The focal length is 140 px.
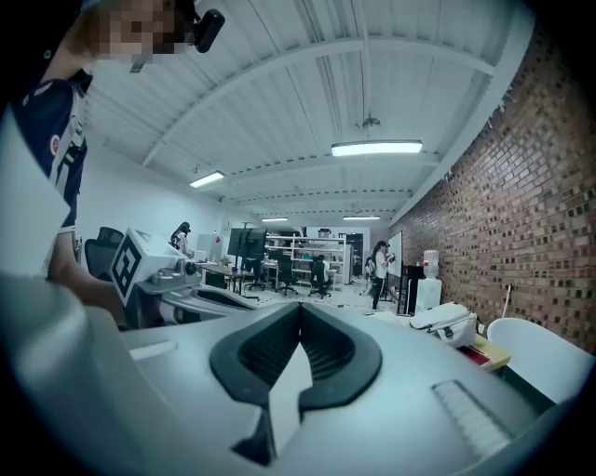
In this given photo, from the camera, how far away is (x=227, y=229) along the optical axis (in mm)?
4296

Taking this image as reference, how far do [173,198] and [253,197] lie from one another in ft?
7.476

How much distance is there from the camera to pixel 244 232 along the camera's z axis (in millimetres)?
3000

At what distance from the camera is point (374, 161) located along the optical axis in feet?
6.293

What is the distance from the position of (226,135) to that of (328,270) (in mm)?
3833

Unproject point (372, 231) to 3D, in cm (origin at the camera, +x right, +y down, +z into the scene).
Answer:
(246.1, -9.2, 449.6)

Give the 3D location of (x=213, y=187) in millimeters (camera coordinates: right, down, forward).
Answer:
(-2228, -1188, 3157)

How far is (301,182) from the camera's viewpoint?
10.645ft

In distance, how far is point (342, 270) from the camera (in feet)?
15.027

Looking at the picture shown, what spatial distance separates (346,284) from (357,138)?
4.457 m

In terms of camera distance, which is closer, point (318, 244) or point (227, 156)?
point (227, 156)

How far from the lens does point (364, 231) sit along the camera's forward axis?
4585 mm

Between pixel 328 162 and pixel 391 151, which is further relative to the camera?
pixel 328 162

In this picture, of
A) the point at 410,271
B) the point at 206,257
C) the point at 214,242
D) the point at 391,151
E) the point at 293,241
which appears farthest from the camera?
the point at 293,241

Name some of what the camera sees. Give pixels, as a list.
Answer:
- backpack [450, 318]

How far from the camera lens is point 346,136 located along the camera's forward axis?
5.805 feet

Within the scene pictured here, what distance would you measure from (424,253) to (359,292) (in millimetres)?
2850

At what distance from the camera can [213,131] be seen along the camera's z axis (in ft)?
5.654
